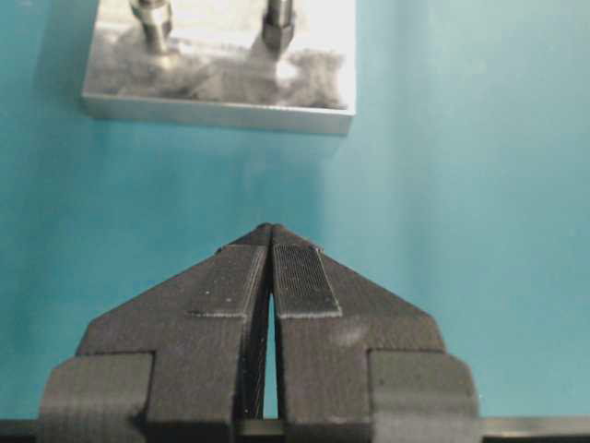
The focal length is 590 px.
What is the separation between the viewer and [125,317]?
90 mm

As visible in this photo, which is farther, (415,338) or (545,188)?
(545,188)

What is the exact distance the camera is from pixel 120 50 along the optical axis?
327mm

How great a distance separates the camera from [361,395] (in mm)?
75

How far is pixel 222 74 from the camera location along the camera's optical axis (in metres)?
0.325

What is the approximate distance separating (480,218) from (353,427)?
0.889 feet

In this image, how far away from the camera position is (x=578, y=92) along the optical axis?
1.172 ft

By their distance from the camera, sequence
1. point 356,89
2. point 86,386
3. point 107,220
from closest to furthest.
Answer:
point 86,386 → point 107,220 → point 356,89

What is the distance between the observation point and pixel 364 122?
34.1 centimetres

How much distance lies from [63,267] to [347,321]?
245mm

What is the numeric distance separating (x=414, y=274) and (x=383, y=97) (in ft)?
0.358

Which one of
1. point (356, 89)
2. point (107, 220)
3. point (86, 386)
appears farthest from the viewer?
point (356, 89)

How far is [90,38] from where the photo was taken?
1.155ft

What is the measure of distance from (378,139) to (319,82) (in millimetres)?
47

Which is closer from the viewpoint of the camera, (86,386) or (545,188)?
(86,386)

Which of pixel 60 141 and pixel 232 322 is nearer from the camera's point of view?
pixel 232 322

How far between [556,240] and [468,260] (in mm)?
52

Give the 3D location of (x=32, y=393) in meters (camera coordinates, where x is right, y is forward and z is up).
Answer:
(-0.119, 0.276, -0.083)

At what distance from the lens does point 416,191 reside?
0.326m

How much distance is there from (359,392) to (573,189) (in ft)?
0.992

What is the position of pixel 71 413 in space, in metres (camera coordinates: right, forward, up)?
(-0.027, 0.074, -0.025)

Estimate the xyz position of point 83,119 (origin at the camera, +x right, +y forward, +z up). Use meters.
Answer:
(-0.114, 0.331, 0.056)

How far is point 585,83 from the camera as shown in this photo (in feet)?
1.182
